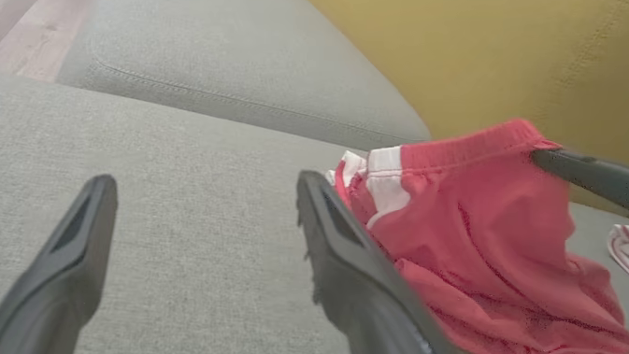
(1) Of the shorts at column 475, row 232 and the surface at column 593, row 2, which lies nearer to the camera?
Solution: shorts at column 475, row 232
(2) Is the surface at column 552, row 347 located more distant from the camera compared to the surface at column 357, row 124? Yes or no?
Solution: No.
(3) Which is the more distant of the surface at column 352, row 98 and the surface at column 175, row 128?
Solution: surface at column 352, row 98
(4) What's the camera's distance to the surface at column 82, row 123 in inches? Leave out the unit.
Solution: 12.9
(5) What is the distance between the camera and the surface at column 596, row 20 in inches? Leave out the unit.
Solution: 25.4
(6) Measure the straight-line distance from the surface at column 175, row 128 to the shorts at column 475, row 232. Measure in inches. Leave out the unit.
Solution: 9.5
